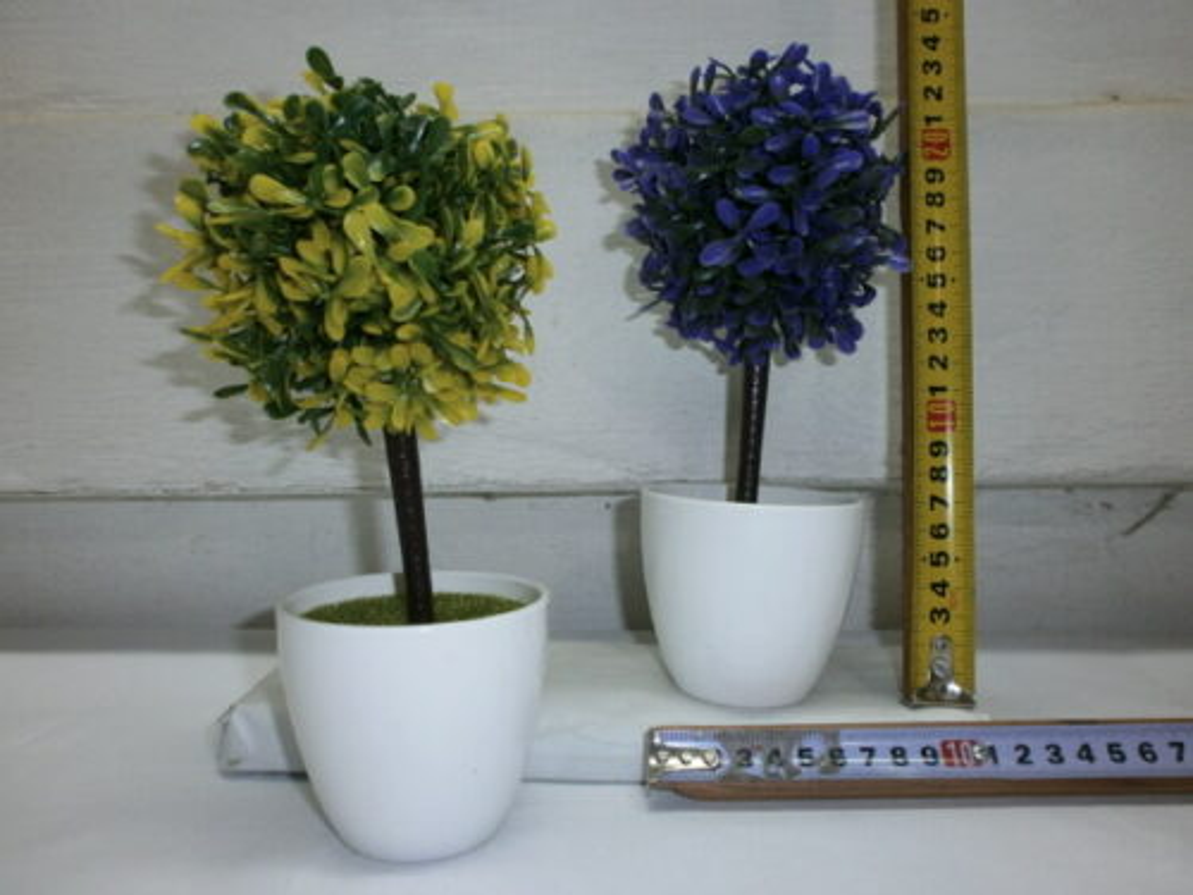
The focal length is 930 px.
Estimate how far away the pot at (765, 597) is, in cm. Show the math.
Edge pixels: (640, 543), (863, 543)
Actual span: about 7.9 cm
Span in pixels = 863 - 640 = 223 px
Distance = focal length * actual span / span in pixels = 930 * 7.9 / 223 = 32.9 cm
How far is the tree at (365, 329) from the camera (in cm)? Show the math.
Edge pixels: (414, 94), (414, 624)
Actual span: about 15.1 cm
Span in pixels = 624 - 94 = 530 px
Distance = focal length * actual span / span in pixels = 930 * 15.1 / 530 = 26.5 cm
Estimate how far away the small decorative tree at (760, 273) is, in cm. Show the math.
Edge pixels: (651, 94), (755, 501)
Actual span: about 14.7 cm
Span in pixels = sqrt((755 - 651)^2 + (501 - 94)^2) = 420 px
Distance = focal length * actual span / span in pixels = 930 * 14.7 / 420 = 32.5 cm
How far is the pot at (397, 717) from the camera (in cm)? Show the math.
Edge pixels: (395, 574), (395, 863)
Actual span: about 8.4 cm
Span in pixels = 863 - 574 = 289 px
Distance = focal length * actual span / span in pixels = 930 * 8.4 / 289 = 27.0 cm
